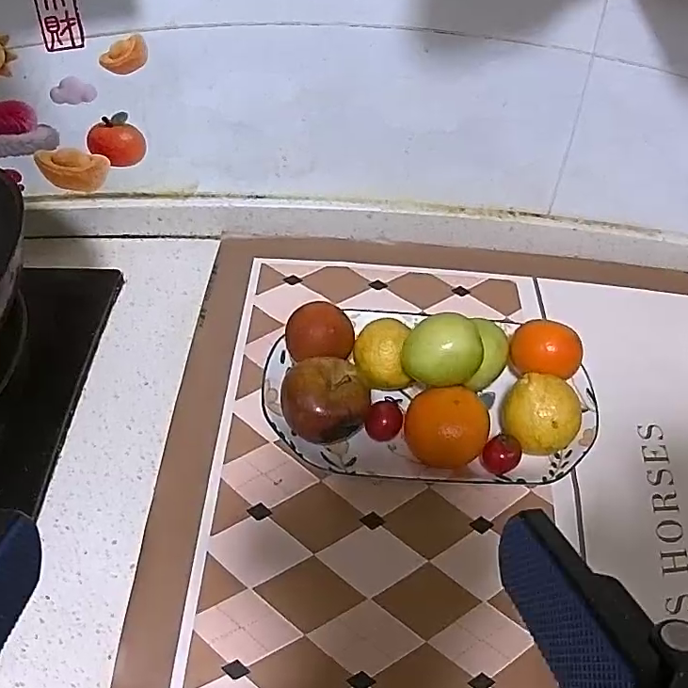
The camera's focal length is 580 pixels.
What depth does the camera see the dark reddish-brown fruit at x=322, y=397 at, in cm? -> 39.9 cm.
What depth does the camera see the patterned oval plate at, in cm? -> 42.7 cm.
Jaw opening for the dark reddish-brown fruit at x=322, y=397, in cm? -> 6.4 cm.
